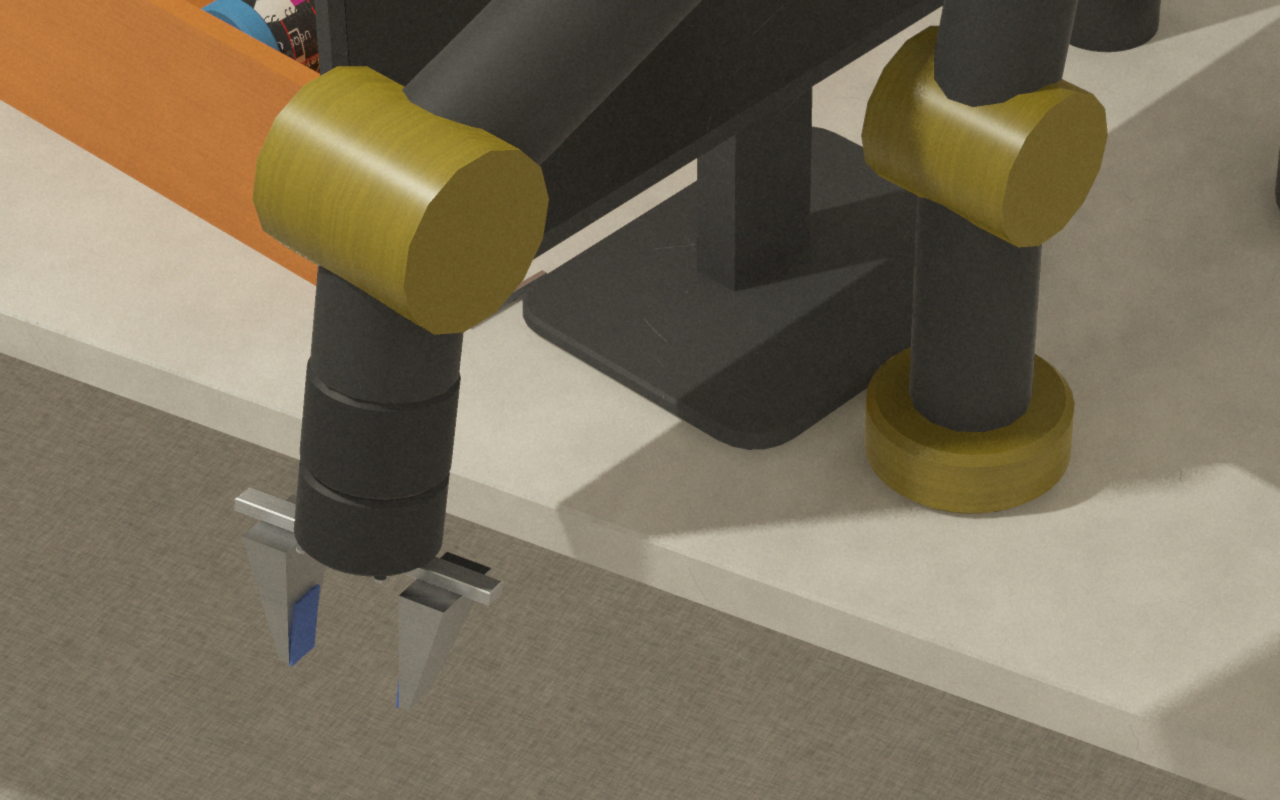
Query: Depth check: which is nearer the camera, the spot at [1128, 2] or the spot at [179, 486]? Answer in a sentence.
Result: The spot at [1128, 2] is the nearer one.
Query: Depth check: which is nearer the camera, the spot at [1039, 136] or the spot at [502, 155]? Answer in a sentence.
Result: The spot at [502, 155] is the nearer one.
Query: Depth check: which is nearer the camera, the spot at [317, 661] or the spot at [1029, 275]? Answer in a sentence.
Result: The spot at [1029, 275] is the nearer one.
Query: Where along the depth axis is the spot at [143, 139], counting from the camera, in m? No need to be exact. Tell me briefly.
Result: Maybe 2.0 m.
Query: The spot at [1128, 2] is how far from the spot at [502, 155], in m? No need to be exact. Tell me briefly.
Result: Approximately 0.7 m.
